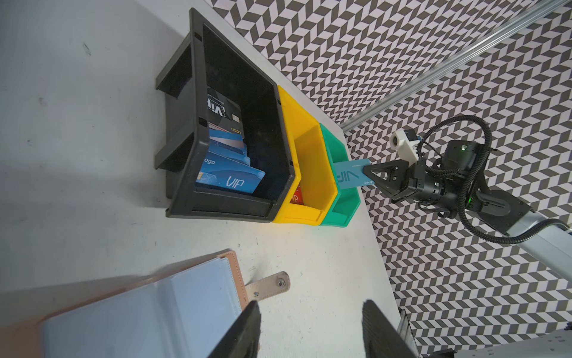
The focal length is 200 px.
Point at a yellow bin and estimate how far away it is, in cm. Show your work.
Location: (314, 178)
Edges: (305, 223), (308, 113)
Size in pixels = sqrt((308 - 305)^2 + (223 - 113)^2) = 110 px
True size ≈ 18.8 cm
Distance from the camera = focal length * true size / size in pixels = 200 * 18.8 / 110 = 34.2 cm
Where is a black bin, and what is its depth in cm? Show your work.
Location: (233, 205)
Edges: (223, 218), (226, 39)
Size in pixels = sqrt((226 - 223)^2 + (218 - 39)^2) = 179 px
True size ≈ 18.6 cm
Distance from the camera = focal length * true size / size in pixels = 200 * 18.6 / 179 = 20.8 cm
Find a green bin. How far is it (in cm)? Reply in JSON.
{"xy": [346, 203], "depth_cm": 46.7}
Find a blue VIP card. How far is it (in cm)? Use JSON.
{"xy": [350, 177], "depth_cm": 41.7}
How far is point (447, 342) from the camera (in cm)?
67.4
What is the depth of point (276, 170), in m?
0.26
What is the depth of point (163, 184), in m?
0.19
